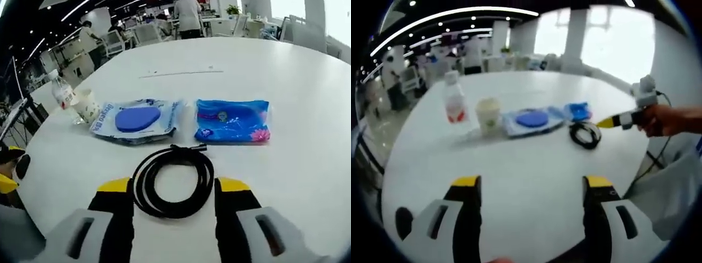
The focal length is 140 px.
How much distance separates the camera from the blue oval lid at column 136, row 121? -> 28.0cm.
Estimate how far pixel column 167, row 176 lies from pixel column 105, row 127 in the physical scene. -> 19.1cm.
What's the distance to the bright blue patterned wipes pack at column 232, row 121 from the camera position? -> 22.4cm.
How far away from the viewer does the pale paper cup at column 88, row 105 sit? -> 28.5cm.
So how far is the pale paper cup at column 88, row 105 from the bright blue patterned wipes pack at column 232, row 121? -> 31.2cm.
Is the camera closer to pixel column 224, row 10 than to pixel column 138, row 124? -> No.
